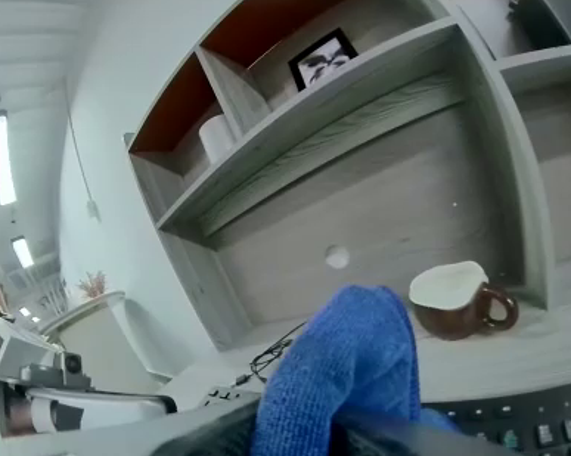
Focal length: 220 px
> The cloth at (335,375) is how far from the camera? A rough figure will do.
Around 69 mm.
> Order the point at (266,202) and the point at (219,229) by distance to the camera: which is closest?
The point at (266,202).
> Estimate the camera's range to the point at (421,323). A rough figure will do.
Around 238 mm.
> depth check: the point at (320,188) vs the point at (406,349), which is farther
The point at (320,188).
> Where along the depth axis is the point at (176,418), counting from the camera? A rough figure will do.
Around 59 mm.
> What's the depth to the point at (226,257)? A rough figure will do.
Around 583 mm.
